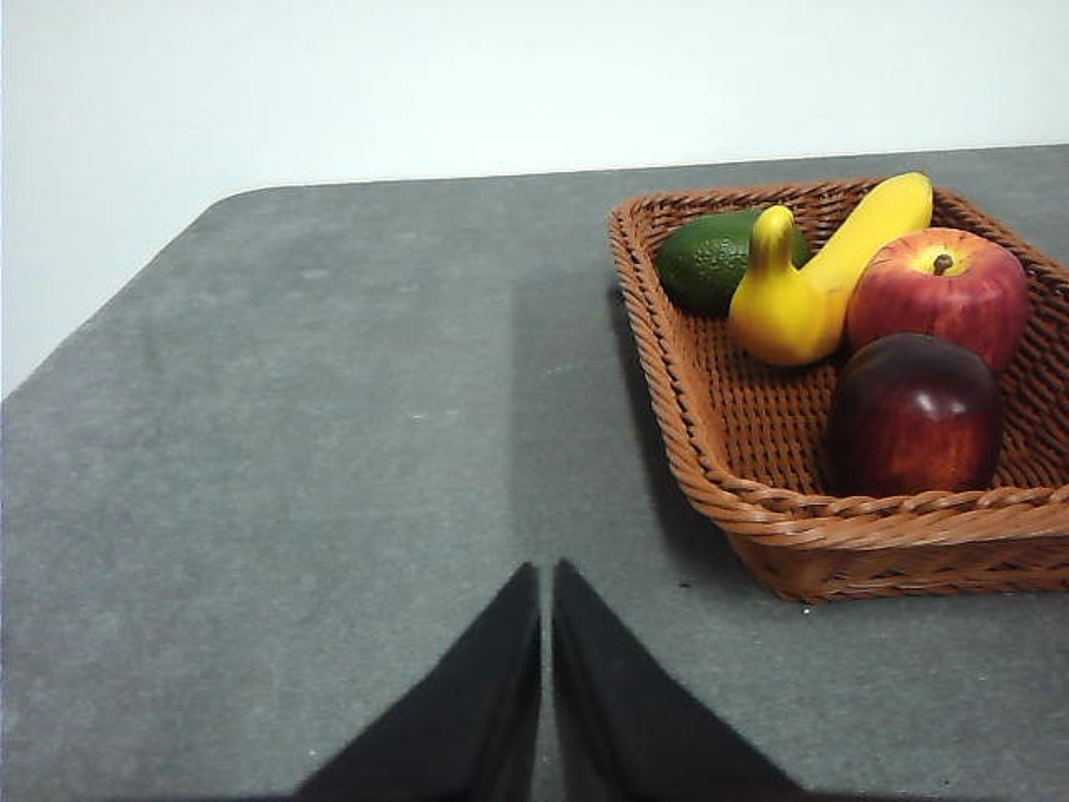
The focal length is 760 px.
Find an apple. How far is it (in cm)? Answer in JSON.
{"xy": [941, 291], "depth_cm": 30.5}
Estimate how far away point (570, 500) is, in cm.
31.6
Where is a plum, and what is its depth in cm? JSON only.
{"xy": [917, 415], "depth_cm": 25.5}
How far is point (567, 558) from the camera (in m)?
0.288
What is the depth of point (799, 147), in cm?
70.3
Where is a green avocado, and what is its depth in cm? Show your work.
Position in the image: (715, 258)
Opposite edges: (687, 308), (714, 214)
Size in the image = √((714 − 687)² + (308 − 214)²) = 98 px
True size ≈ 5.3 cm
Distance from the camera = focal length × true size / size in the image = 760 × 5.3 / 98 = 41.1 cm
